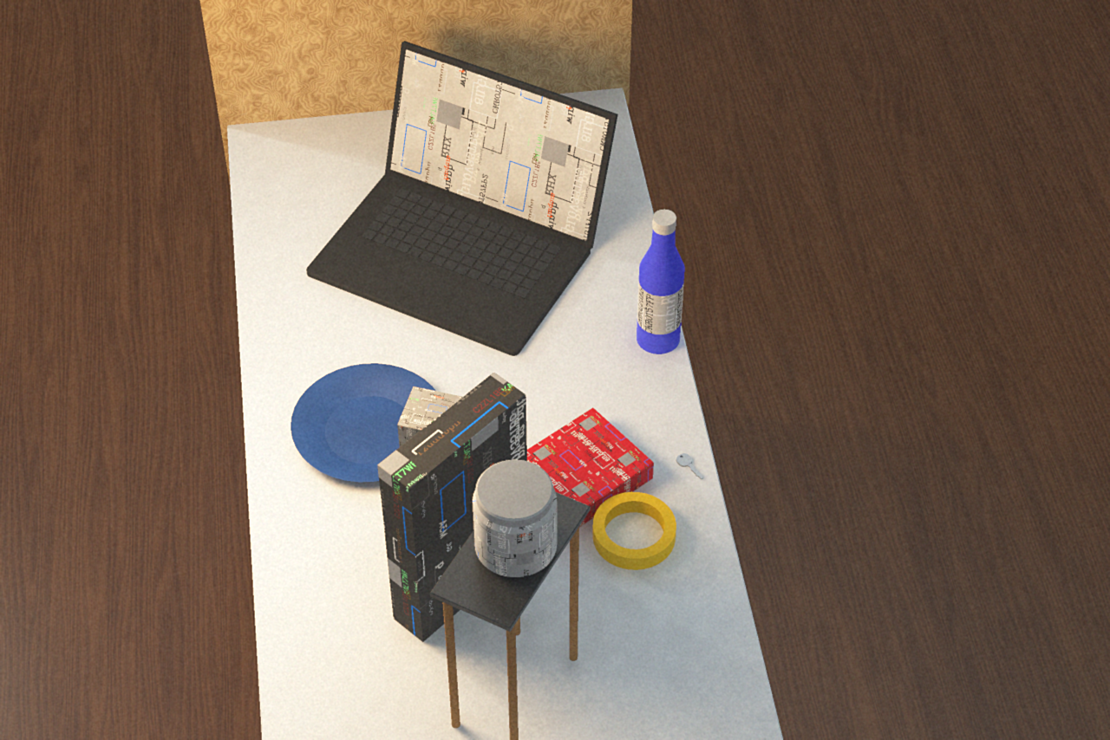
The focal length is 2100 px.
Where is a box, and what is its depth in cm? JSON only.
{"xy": [443, 493], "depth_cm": 239.2}
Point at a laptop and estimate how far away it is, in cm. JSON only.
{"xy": [475, 202], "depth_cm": 303.6}
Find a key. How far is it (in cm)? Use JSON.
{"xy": [688, 462], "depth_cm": 273.5}
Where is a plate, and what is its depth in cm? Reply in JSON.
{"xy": [353, 418], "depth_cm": 278.3}
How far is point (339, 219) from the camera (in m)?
3.037
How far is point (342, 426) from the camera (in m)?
2.774
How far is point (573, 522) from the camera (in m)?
2.319
